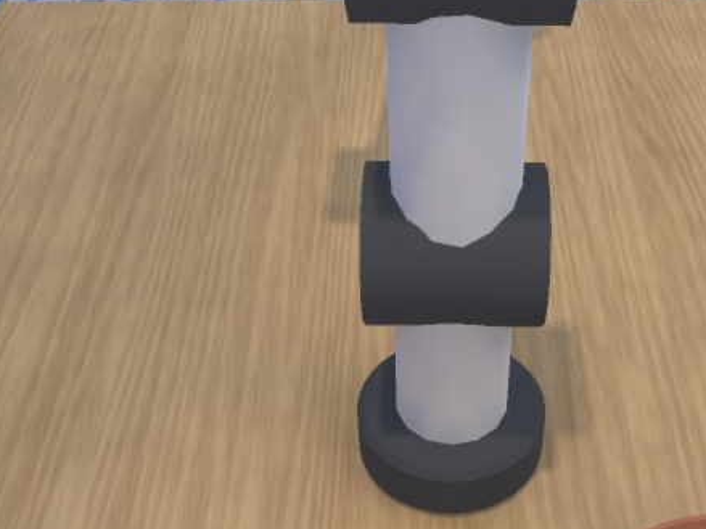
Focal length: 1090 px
From the lens, the spot at (259,332) is about 69 cm away.
The z-distance from the camera to the spot at (279,299) is 72 cm.
The spot at (508,79) is at a depth of 43 cm.
